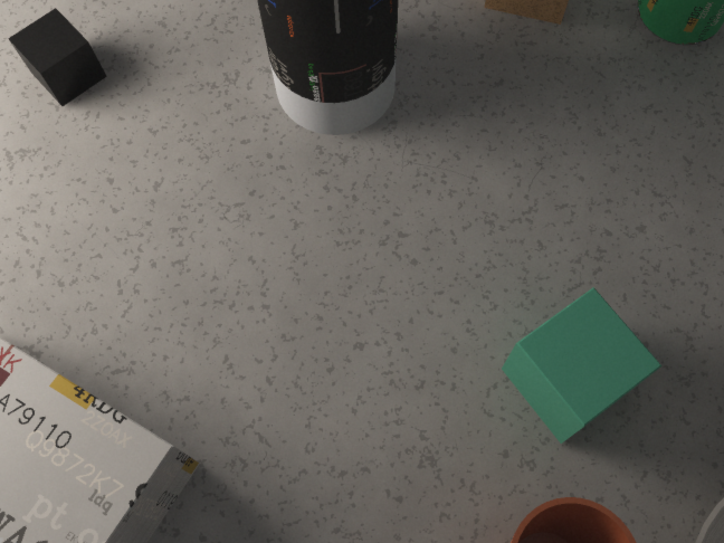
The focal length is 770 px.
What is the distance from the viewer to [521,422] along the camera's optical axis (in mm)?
479

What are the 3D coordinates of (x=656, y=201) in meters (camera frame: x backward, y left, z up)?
(-0.535, -0.206, 0.049)

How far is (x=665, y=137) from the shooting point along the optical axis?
0.554 m

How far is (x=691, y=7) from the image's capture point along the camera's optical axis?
54.4cm

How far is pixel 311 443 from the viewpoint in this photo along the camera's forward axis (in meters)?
0.478

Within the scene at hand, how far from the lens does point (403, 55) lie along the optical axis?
1.917 feet

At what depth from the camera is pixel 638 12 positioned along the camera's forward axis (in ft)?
1.939

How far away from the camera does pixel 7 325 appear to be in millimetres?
510

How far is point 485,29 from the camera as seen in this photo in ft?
1.943

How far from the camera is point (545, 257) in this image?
521mm

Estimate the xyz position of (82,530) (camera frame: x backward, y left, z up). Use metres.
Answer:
(-0.398, 0.142, -0.132)

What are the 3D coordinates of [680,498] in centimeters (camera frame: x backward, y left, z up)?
(-46.0, -19.4, -13.8)
